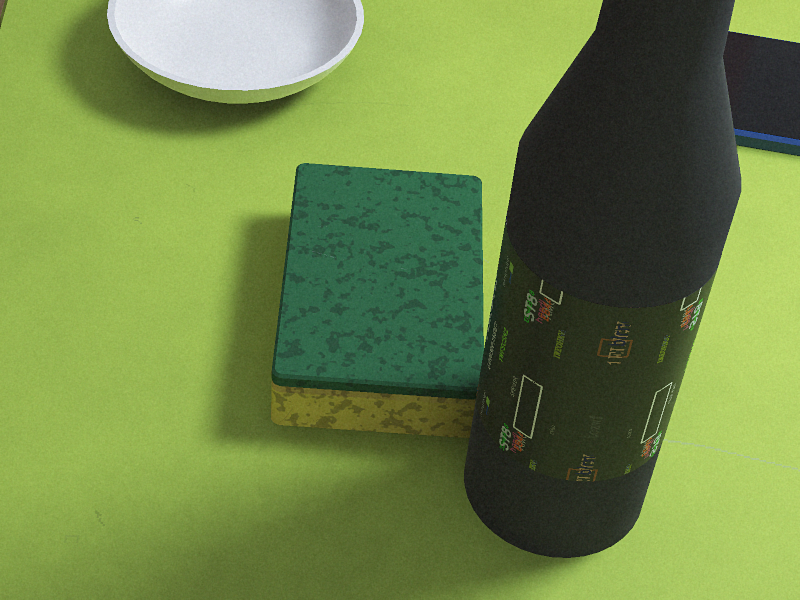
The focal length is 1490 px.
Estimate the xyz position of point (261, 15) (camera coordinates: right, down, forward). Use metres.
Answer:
(-0.061, -0.126, 0.659)

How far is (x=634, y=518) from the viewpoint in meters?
0.479

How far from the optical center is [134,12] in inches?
24.99

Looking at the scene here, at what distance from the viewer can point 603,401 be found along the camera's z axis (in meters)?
0.419

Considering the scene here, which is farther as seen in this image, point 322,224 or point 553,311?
point 322,224

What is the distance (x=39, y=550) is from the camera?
462 mm

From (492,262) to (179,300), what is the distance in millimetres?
119

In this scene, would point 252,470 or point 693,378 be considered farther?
point 693,378

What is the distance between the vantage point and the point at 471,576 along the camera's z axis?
1.532 feet

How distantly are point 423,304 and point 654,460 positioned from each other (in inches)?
3.89

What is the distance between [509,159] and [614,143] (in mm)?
244

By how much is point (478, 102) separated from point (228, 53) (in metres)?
0.109

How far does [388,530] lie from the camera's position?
477 millimetres

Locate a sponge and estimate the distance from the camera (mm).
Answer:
[381,302], 510 mm

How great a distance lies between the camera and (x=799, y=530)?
489 mm

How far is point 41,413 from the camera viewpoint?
0.500 meters

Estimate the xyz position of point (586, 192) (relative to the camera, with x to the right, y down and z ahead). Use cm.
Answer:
(4.7, -2.7, 37.4)

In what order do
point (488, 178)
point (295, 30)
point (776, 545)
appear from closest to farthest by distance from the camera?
point (776, 545)
point (488, 178)
point (295, 30)
